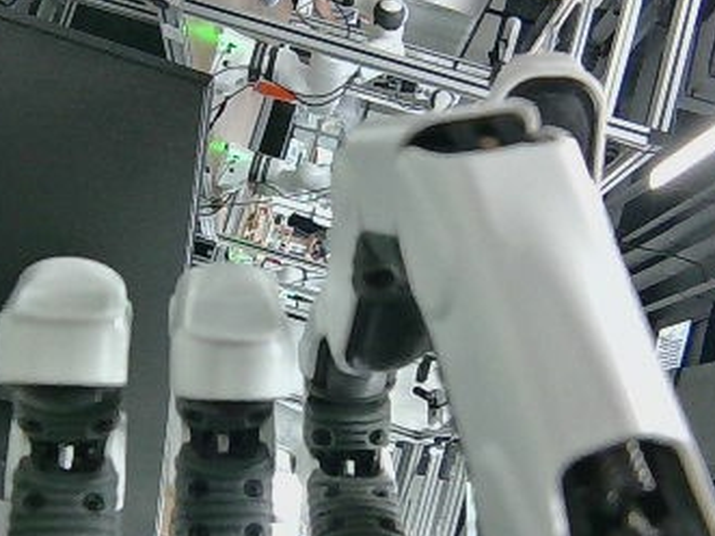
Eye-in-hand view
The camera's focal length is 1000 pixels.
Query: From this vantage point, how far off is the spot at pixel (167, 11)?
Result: The camera is 231.6 centimetres from the spot at pixel (167, 11).
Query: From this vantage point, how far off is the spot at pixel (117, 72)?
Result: The camera is 47.8 centimetres from the spot at pixel (117, 72).
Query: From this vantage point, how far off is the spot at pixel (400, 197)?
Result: The camera is 12.0 centimetres from the spot at pixel (400, 197).
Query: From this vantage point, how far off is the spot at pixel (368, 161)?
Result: The camera is 13.0 centimetres from the spot at pixel (368, 161).
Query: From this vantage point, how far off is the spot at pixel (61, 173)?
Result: The camera is 52.8 centimetres from the spot at pixel (61, 173).
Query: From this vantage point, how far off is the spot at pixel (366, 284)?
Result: The camera is 14.4 centimetres from the spot at pixel (366, 284).
